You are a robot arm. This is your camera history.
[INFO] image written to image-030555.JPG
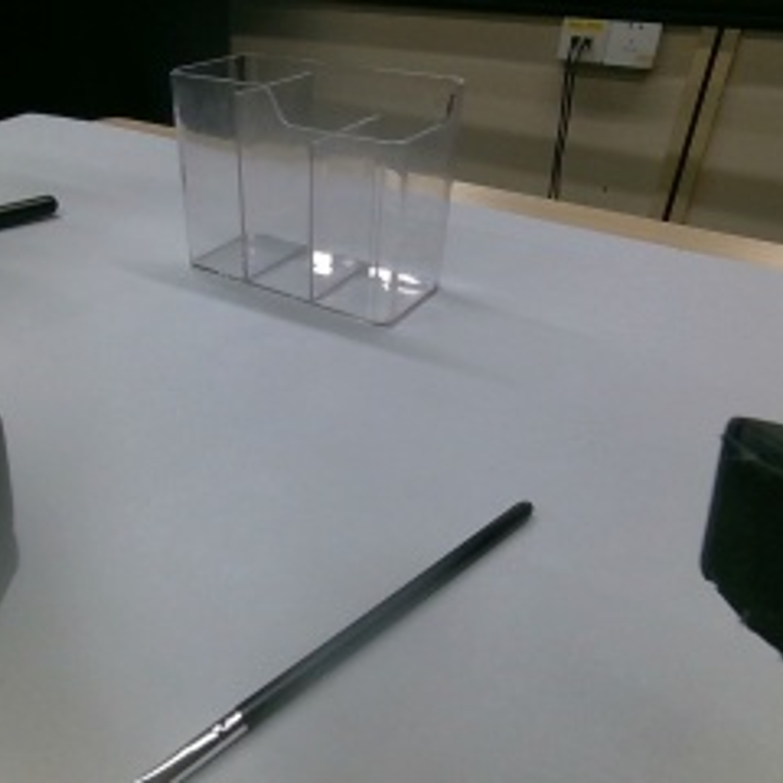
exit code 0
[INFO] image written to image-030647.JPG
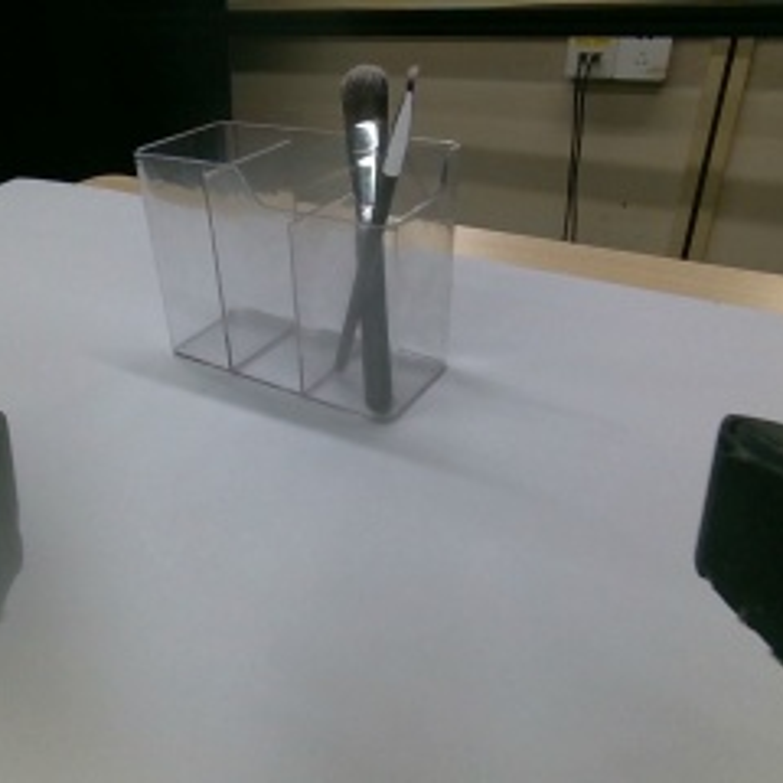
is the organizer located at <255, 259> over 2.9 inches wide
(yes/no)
yes
